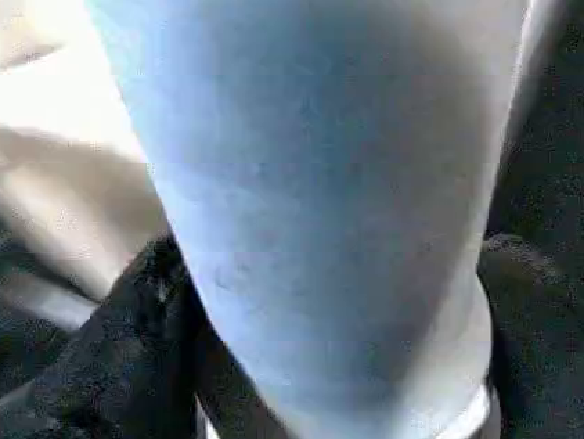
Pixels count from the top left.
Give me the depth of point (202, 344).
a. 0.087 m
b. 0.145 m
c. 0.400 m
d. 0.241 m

a

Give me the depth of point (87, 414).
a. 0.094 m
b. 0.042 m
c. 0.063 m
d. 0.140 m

c

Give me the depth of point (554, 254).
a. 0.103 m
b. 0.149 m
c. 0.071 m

b

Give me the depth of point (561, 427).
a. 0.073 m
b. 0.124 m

a

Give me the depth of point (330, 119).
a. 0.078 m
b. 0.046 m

b

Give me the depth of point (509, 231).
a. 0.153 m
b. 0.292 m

a

